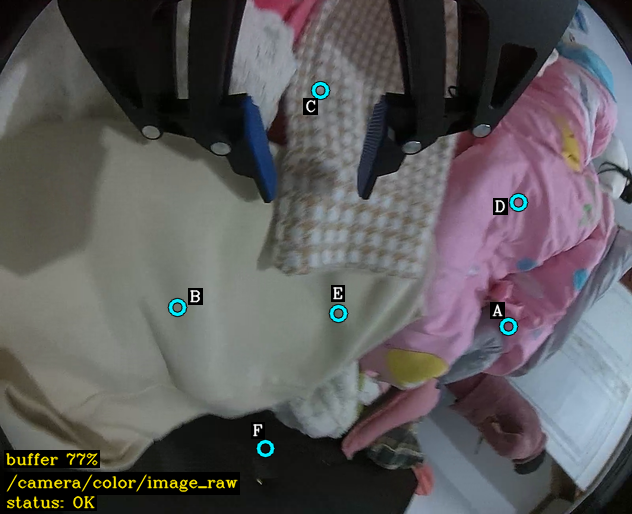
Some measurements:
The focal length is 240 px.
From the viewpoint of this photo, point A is 0.329 meters away.
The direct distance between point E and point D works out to 0.238 meters.
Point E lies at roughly 0.183 meters from the camera.
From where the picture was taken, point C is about 0.124 meters away.
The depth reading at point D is 0.205 meters.
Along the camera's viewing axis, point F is 0.333 meters out.
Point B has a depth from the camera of 0.125 meters.
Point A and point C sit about 0.463 meters from each other.
